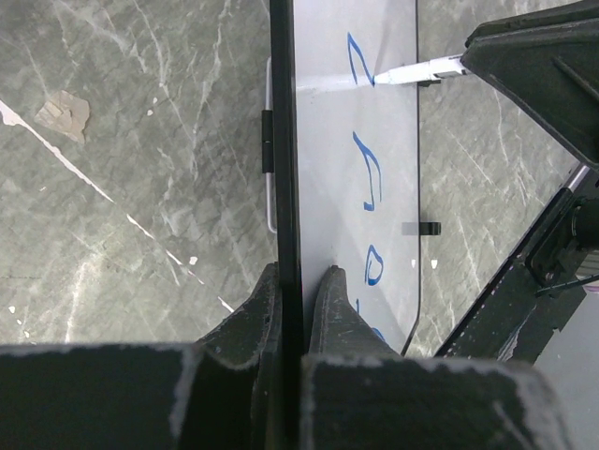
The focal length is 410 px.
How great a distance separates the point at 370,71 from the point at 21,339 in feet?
0.984

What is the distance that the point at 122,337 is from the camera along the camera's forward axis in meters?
0.322

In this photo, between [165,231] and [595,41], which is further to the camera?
[165,231]

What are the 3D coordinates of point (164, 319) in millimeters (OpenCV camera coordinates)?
(-108, 76, 331)

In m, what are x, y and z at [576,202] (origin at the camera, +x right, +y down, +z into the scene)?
(0.343, -0.027, 0.477)

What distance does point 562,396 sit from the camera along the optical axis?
19.39 inches

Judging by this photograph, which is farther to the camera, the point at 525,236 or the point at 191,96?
the point at 525,236

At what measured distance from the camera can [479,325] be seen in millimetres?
441

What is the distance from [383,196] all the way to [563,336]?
16.58 inches

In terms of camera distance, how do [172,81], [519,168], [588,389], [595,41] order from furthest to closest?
1. [588,389]
2. [519,168]
3. [172,81]
4. [595,41]

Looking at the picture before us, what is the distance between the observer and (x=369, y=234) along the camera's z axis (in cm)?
19.5

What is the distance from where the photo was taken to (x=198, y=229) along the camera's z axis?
338mm

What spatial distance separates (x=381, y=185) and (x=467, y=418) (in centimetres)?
19.8

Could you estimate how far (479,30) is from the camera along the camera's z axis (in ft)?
0.592

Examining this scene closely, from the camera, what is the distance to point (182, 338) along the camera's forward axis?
0.337 metres

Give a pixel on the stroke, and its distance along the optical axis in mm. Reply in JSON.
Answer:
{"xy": [359, 58], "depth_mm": 183}

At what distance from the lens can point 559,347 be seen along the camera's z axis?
0.486 meters

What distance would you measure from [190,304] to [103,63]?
196 mm
